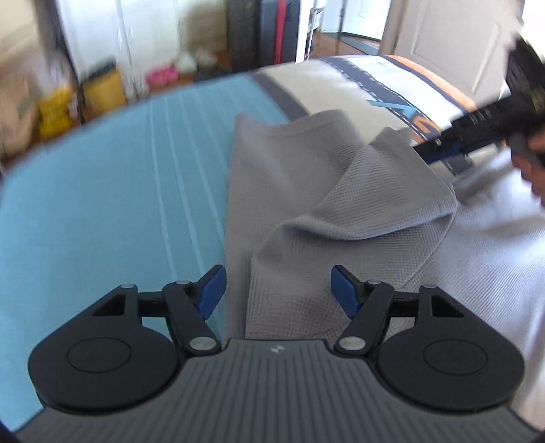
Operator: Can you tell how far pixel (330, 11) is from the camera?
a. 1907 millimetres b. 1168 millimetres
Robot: a
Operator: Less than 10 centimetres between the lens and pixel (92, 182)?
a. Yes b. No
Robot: b
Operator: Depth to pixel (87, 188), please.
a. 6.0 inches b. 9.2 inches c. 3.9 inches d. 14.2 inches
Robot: b
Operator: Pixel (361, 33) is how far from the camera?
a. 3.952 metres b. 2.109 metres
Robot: b
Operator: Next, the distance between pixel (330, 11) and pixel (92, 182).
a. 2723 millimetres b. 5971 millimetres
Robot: a
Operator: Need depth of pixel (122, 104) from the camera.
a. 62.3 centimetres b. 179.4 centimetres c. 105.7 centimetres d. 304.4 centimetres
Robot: c
